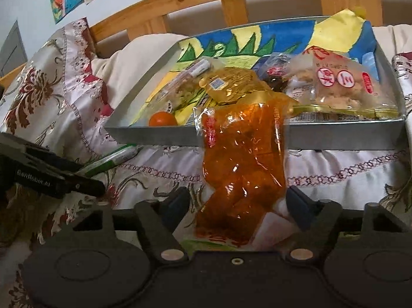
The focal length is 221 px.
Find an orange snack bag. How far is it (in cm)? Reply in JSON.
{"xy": [243, 163], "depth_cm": 14.2}
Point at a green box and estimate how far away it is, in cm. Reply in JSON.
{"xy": [114, 158], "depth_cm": 23.8}
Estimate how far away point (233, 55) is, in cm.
35.1
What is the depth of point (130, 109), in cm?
31.8
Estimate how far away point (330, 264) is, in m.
0.048
